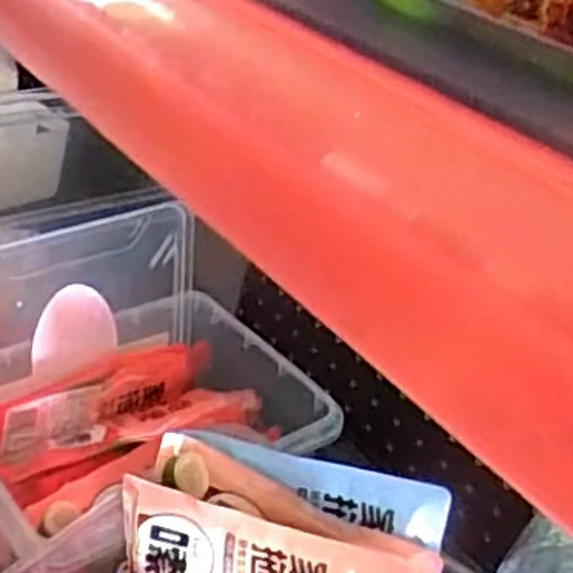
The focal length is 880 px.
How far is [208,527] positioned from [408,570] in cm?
8.8

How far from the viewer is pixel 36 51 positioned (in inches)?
8.37

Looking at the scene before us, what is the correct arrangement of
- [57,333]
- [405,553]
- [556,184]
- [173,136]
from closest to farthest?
[556,184]
[173,136]
[405,553]
[57,333]

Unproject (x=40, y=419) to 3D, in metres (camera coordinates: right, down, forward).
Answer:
(-0.142, 0.077, 0.499)

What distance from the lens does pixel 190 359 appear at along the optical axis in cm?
54.7

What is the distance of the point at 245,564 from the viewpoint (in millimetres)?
373

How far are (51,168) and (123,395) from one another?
0.875 ft

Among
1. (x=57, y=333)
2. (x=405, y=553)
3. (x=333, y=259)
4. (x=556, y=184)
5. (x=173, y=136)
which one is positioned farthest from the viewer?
(x=57, y=333)

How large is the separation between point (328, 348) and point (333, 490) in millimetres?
312

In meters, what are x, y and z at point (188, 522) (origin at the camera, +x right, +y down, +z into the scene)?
(-0.043, 0.103, 0.378)

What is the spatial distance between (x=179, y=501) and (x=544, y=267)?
0.296m

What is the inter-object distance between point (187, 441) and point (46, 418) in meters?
0.133

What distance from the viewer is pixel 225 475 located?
398 mm

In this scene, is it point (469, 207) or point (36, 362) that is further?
point (36, 362)

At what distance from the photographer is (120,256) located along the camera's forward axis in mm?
515

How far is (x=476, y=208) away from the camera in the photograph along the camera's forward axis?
116 millimetres

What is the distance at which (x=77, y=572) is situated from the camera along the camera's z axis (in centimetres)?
39.9

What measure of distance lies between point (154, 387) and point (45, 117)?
28.5 cm

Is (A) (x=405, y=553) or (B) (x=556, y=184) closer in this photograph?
(B) (x=556, y=184)

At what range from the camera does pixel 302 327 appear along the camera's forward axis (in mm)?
724

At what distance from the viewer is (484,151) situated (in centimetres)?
11.4

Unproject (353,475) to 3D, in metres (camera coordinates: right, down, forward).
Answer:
(0.030, 0.084, 0.391)

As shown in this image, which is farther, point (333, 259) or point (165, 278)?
point (165, 278)
